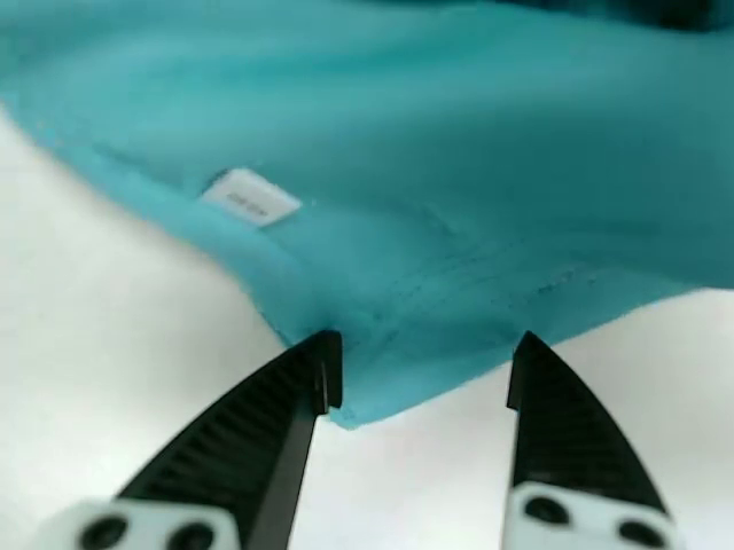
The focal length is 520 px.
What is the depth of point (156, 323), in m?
0.137
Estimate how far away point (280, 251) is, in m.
0.130
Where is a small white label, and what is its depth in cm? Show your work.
Location: (247, 197)
Opposite edges: (242, 218), (262, 176)
Apparent span = √((262 − 242)² + (218 − 176)²) = 47 px
Physical span ≈ 1.2 cm
Depth = focal length × physical span ÷ apparent span = 520 × 1.2 ÷ 47 = 13.3 cm
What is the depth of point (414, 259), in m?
0.130
